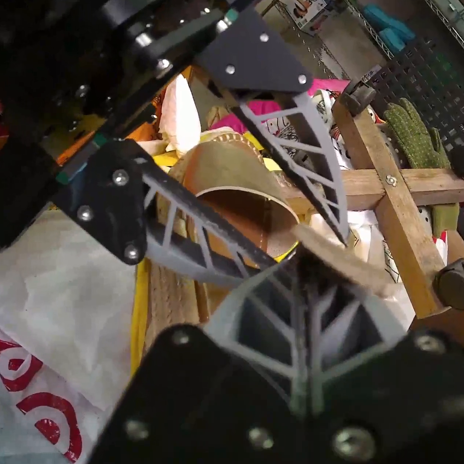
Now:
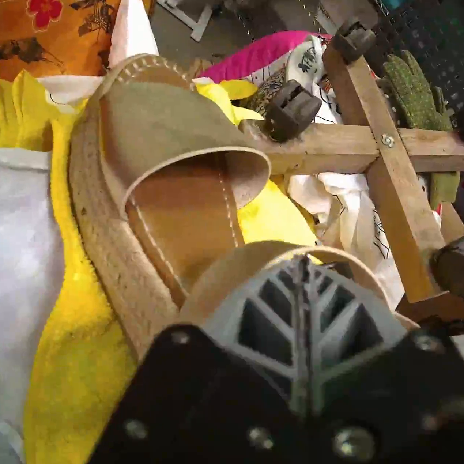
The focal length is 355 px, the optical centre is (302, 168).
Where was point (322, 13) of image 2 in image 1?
[326, 53]
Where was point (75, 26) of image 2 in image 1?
hidden
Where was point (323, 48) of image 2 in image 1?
[331, 101]
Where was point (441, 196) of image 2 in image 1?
[443, 225]
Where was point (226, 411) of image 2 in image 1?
on the gripper
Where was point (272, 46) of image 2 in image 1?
hidden
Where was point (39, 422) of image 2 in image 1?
hidden
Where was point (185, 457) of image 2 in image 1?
on the gripper
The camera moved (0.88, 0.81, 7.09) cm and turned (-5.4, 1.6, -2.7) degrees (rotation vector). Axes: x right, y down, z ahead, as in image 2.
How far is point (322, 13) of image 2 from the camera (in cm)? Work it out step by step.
Match in image 1: (326, 53)
Lens distortion: small
Without the rotation = (326, 53) rotated by (5.4, -1.6, 2.7) degrees = (323, 16)
Shift in y = 16 − 13 = 3 px, too small to triangulate
Estimated depth ≈ 250.2 cm
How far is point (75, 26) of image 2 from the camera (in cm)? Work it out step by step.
Match in image 1: hidden, so can't triangulate
Estimated depth ≈ 26.7 cm
